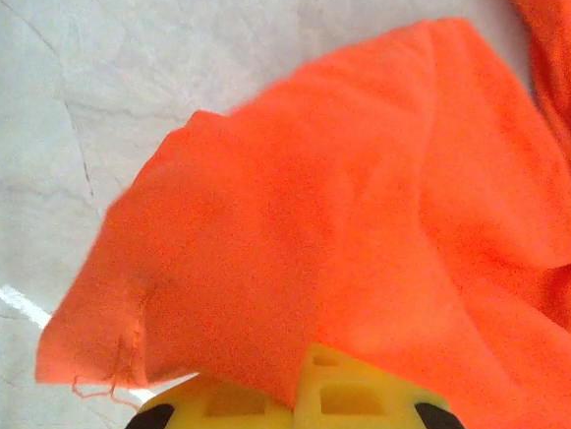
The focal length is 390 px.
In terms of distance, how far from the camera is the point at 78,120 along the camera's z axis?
19.9cm

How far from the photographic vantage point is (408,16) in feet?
0.778

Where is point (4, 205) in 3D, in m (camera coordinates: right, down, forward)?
(-0.141, -0.005, 0.194)

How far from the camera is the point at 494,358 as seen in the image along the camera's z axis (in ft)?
0.745

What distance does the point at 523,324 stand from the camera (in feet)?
0.785

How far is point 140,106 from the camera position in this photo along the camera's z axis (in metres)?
0.205

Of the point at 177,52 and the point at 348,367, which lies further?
the point at 177,52

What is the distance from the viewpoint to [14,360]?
20.1 cm

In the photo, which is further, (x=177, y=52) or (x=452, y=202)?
(x=452, y=202)

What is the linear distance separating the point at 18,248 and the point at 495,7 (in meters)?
0.320

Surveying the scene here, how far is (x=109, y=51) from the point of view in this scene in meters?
0.199

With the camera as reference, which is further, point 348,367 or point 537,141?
point 537,141

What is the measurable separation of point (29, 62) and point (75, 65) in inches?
0.80

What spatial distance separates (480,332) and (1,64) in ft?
0.987

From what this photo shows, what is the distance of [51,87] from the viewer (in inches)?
7.65

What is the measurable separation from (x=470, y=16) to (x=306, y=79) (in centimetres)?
12.4

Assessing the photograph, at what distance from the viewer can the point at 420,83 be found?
0.737 ft

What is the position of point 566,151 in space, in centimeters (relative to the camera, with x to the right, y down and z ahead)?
(19.4, -4.4, 26.2)

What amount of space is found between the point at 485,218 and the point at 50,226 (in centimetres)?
25.0

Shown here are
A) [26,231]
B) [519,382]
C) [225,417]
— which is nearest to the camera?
[225,417]

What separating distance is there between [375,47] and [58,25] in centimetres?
17.1

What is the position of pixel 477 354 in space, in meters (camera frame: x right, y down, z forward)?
(0.110, 0.080, 0.218)

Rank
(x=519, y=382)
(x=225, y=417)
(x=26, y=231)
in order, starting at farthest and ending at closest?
1. (x=519, y=382)
2. (x=26, y=231)
3. (x=225, y=417)
